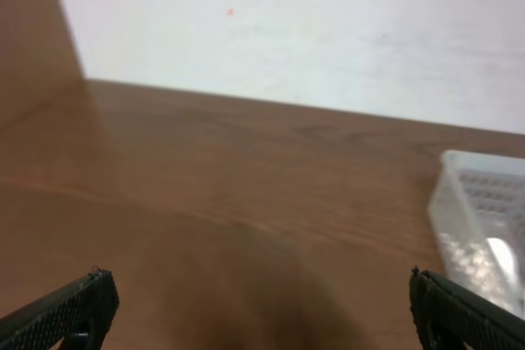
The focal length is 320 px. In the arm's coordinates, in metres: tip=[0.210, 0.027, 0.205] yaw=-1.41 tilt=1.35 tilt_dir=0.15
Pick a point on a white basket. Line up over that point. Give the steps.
White basket: at (501, 195)
Going straight down, the gripper lands: below the picture
Error right in the picture ≈ 0.318 m
Error up in the picture ≈ 0.242 m
Picture right, in the arm's axes = (cos(yaw), sin(yaw)) = (cos(-1.41), sin(-1.41)) = (0.160, -0.987)
Picture up, in the arm's axes = (-sin(yaw), cos(yaw)) = (0.987, 0.160)
Move = error right × picture right + error up × picture up = 0.318 × (0.160, -0.987) + 0.242 × (0.987, 0.160) = (0.290, -0.275) m
Target = tip + move = (0.210, 0.027) + (0.290, -0.275) = (0.500, -0.248) m
Distance to move = √(0.290² + (-0.275)²) = 0.400 m
Already lined up (within 0.02 m)? 0.400 ≥ 0.02, so no
